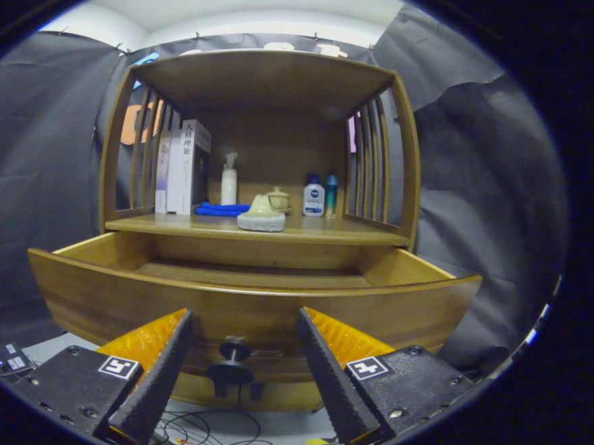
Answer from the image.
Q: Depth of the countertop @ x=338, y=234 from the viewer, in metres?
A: 0.35
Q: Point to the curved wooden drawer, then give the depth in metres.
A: x=243, y=298, 0.14m
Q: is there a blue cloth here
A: Yes.
